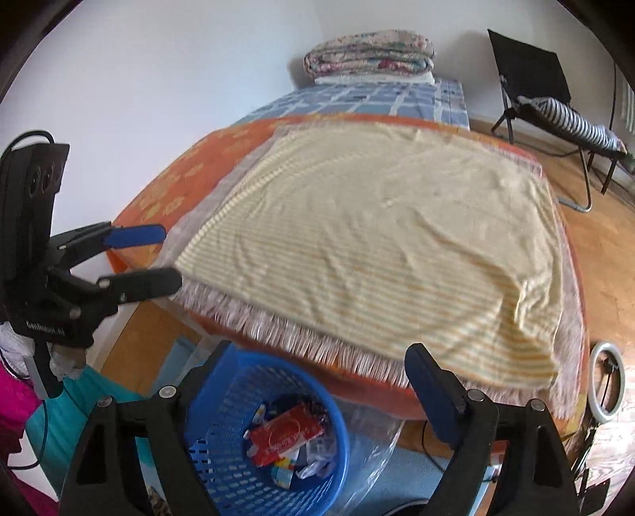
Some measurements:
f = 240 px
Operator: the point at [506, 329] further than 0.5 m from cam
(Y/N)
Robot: N
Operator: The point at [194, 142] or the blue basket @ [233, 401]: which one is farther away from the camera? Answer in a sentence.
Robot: The point at [194, 142] is further away.
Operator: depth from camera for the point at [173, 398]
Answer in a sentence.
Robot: The depth is 0.067 m.
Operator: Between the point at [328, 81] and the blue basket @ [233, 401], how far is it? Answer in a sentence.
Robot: My estimate is 1.543 m.
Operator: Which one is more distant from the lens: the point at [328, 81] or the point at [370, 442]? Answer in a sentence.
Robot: The point at [328, 81] is deeper.
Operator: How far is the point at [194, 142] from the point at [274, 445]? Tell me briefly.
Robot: Just about 1.094 m.
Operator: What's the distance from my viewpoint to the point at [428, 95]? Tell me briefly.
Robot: Somewhere near 0.749 m.
